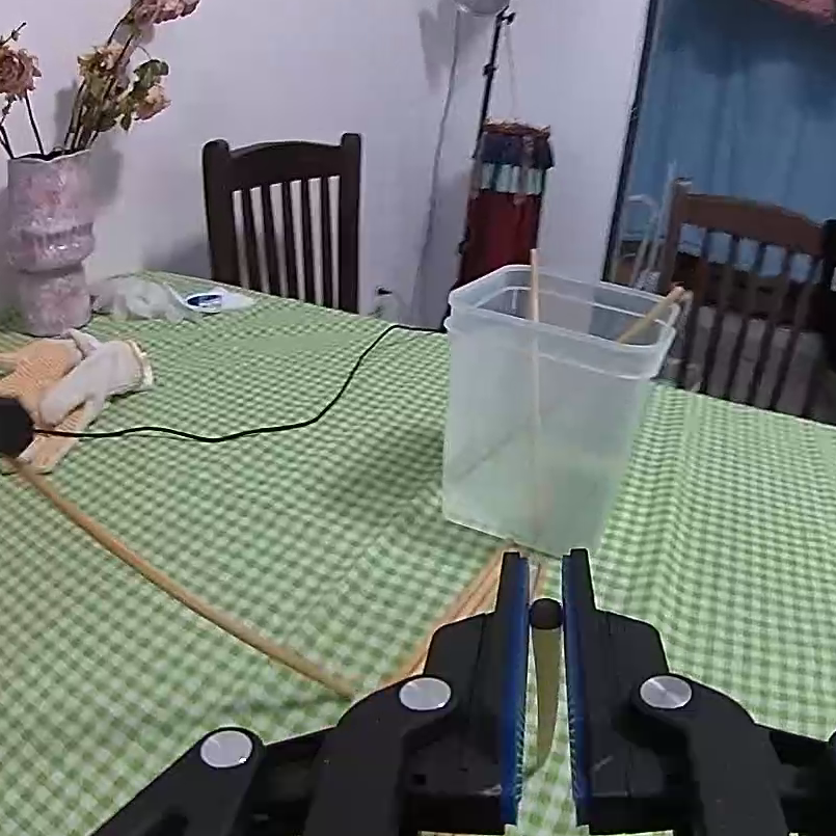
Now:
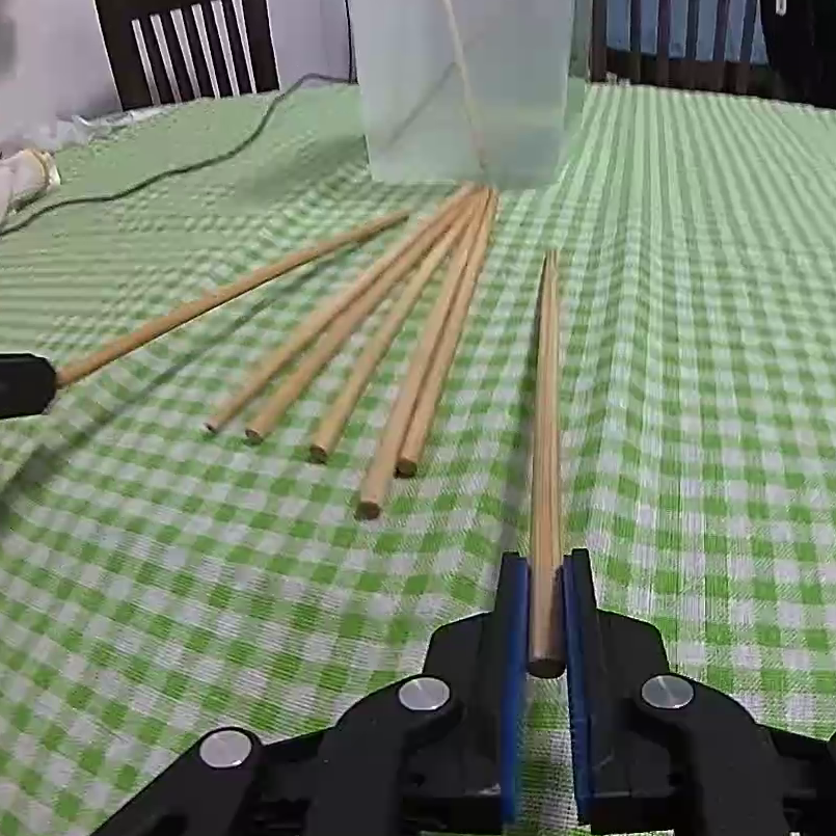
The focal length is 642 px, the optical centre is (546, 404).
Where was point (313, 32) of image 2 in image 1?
[398, 203]
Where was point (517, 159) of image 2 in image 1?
[565, 523]
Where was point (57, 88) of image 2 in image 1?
[151, 224]
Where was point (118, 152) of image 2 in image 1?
[209, 358]
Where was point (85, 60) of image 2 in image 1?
[182, 204]
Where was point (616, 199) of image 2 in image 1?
[640, 585]
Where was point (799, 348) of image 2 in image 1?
hidden
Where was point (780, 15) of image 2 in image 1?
out of view
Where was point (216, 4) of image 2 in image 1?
[314, 182]
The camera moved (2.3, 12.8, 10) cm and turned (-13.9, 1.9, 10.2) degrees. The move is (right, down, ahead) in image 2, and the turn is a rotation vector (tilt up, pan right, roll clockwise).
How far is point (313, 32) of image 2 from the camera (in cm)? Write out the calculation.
Match in image 1: (398, 203)
Lens distortion: too large to triangulate
Estimated depth: about 147.5 cm
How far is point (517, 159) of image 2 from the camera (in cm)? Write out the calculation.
Match in image 1: (565, 523)
Lens distortion: too large to triangulate
Estimated depth: about 36.9 cm
